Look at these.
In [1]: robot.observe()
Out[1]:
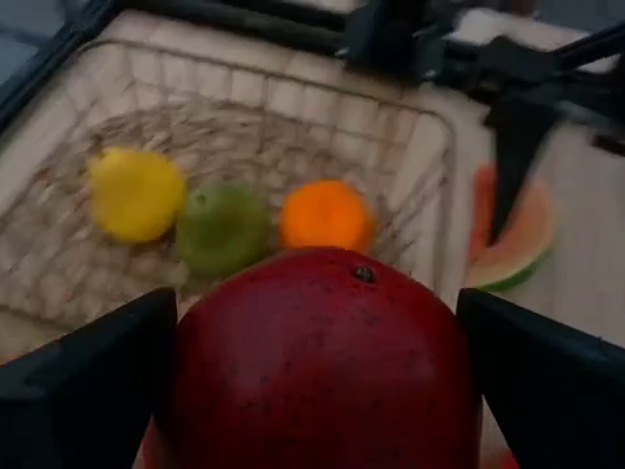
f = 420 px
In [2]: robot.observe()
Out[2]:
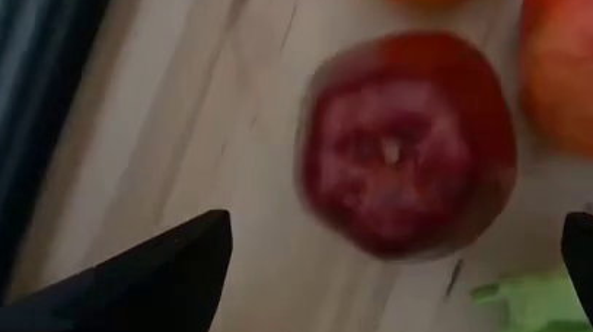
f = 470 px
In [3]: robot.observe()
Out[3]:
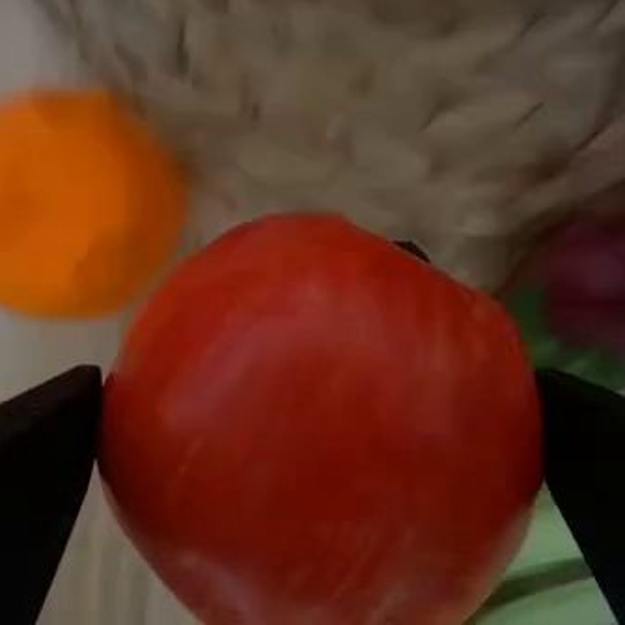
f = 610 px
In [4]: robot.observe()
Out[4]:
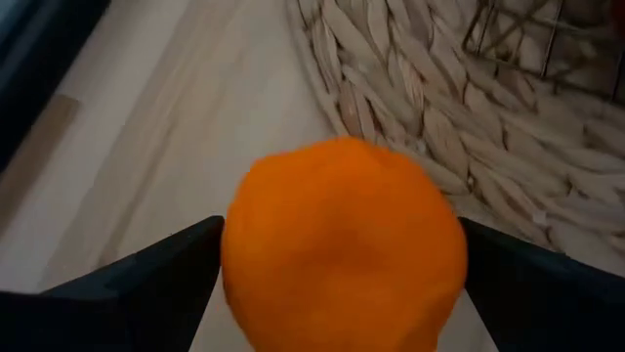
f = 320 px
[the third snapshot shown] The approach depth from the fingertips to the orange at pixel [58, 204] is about 0.06 m.
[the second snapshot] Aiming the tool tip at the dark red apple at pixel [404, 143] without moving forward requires 0.00 m left and 0.02 m up.
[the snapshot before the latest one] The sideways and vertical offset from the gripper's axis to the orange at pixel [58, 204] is 0.07 m left and 0.02 m up.
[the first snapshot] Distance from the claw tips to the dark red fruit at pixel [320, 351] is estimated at 0.03 m.
